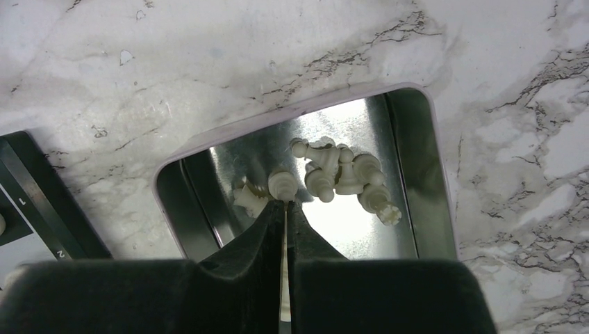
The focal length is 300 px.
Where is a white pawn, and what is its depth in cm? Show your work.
Location: (349, 187)
Edge pixels: (349, 149), (349, 194)
Apparent size = 194 - 149 = 45 px
True size ≈ 2.5 cm
Distance = focal length × true size / apparent size = 300 × 2.5 / 45 = 16.7 cm
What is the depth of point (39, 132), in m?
0.151
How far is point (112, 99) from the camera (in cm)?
15.1
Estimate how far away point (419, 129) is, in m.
0.136
